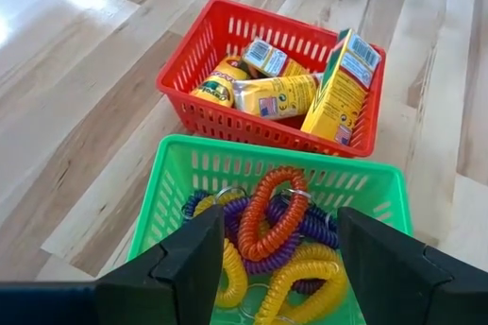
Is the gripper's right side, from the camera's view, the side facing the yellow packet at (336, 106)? Yes
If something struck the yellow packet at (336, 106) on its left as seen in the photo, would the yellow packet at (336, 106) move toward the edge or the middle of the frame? The edge
